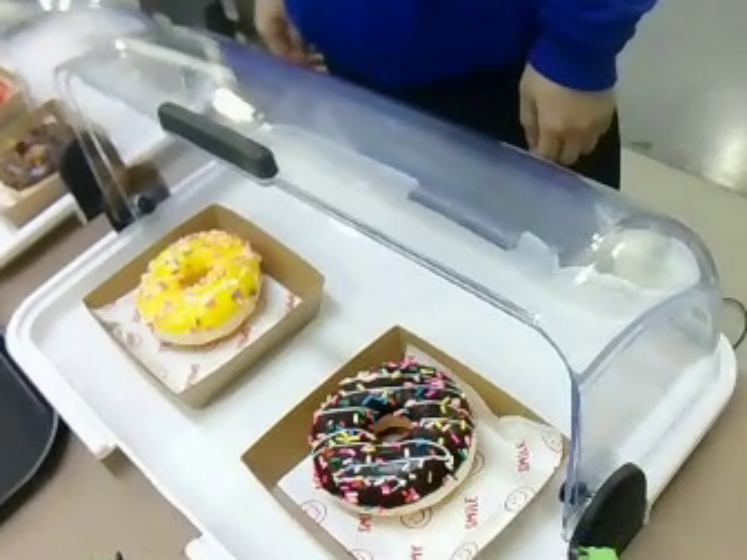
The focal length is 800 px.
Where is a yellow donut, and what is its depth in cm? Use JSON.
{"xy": [201, 290], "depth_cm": 54.6}
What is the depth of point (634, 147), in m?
2.072
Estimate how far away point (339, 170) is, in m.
0.372
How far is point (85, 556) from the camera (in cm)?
46.5
